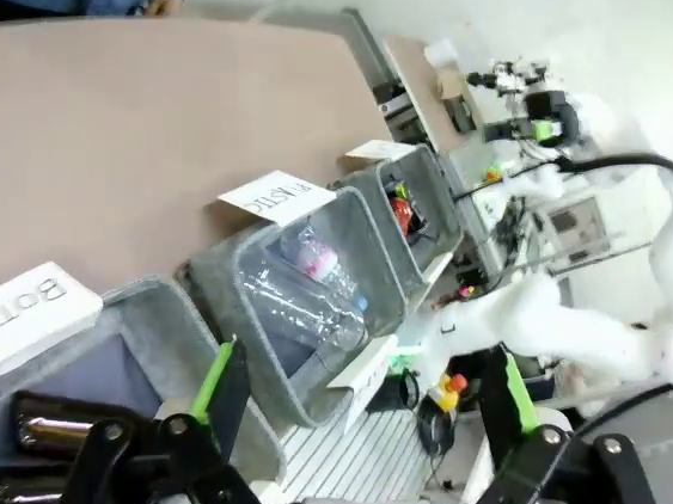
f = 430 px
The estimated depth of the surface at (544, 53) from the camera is 117.0 inches.
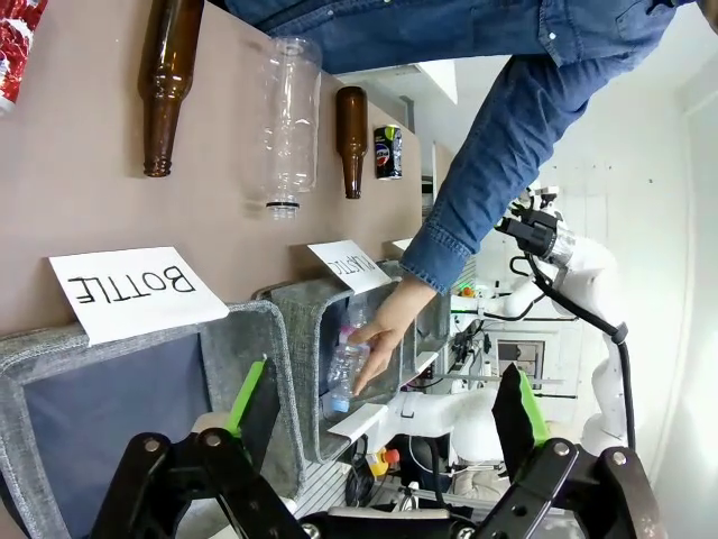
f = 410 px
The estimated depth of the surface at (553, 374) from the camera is 126.8 inches.
